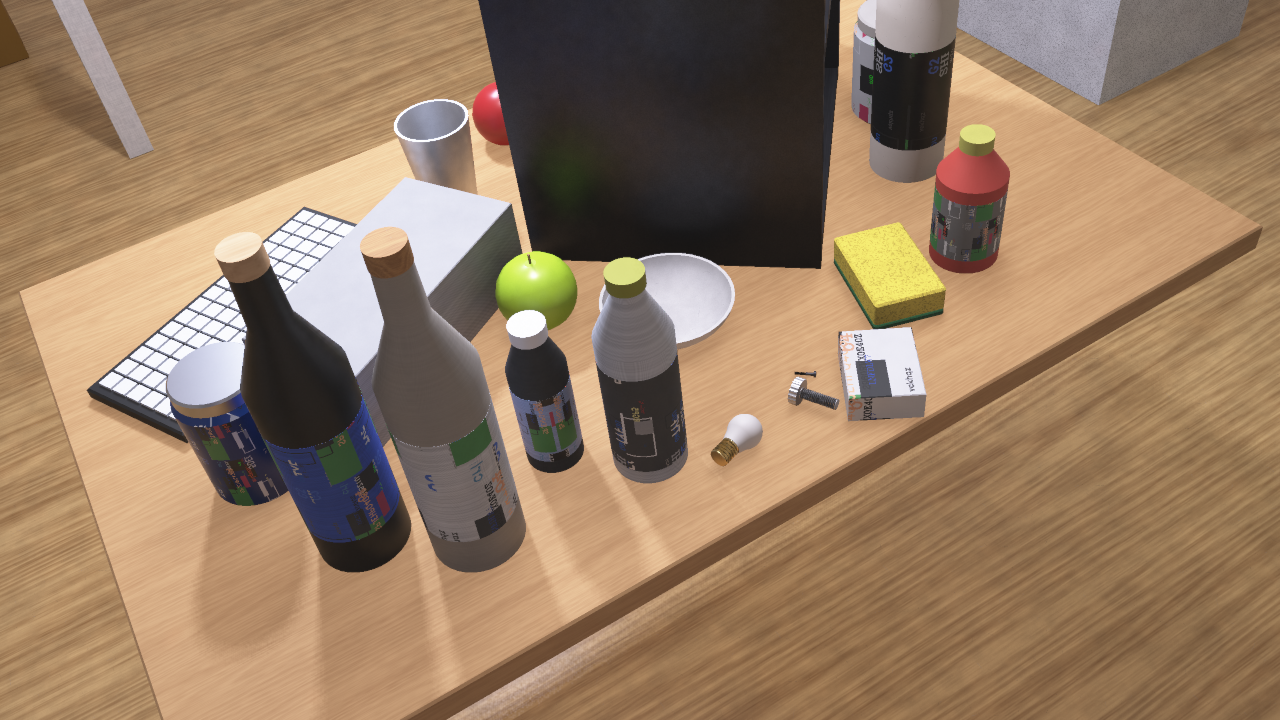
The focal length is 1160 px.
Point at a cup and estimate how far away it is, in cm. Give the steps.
Location: (440, 153)
Edge pixels: (404, 153), (471, 145)
Size in the image = √((471 − 404)² + (153 − 145)²) = 67 px
Actual size ≈ 6.7 cm
Distance from the camera = focal length × actual size / size in the image = 1160 × 6.7 / 67 = 116.0 cm
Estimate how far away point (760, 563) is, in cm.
171.2
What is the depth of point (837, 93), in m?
1.33
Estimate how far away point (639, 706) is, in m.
1.57
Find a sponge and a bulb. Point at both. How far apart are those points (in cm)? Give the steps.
Sponge: at (888, 276), depth ≈ 105.3 cm
Bulb: at (738, 438), depth ≈ 94.5 cm
Offset in the image plane ≈ 20.1 cm
Depth offset = 105.3 − 94.5 = 10.8 cm
Total distance = √(offset in the image plane² + depth offset²) = √(20.1² + 10.8²) = 22.8 cm
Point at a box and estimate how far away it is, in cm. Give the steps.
Location: (881, 374)
Edge pixels: (841, 376), (920, 371)
Size in the image = √((920 − 841)² + (376 − 371)²) = 79 px
Actual size ≈ 6.5 cm
Distance from the camera = focal length × actual size / size in the image = 1160 × 6.5 / 79 = 95.4 cm
